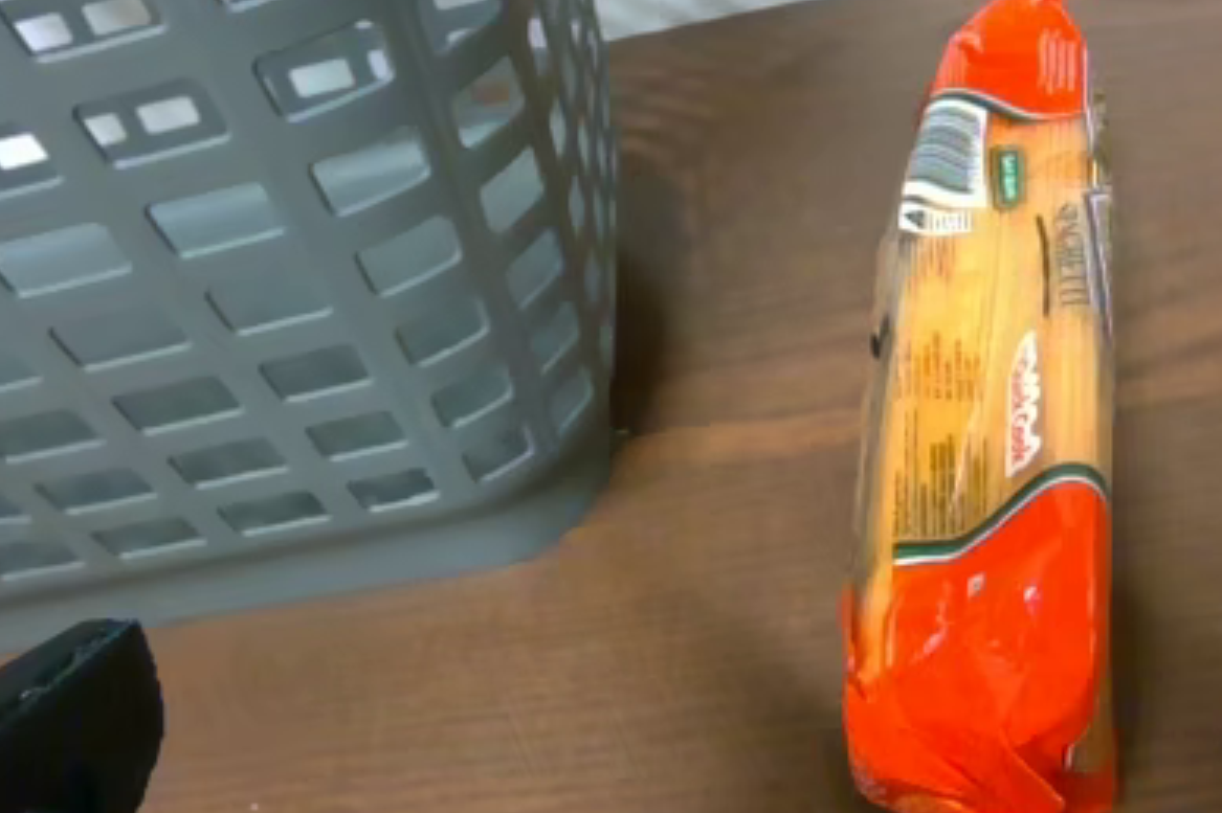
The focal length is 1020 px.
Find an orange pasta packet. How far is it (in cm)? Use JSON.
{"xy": [978, 729], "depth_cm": 16.6}
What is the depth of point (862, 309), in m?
0.362
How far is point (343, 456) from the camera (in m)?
0.253
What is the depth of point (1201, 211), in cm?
36.2
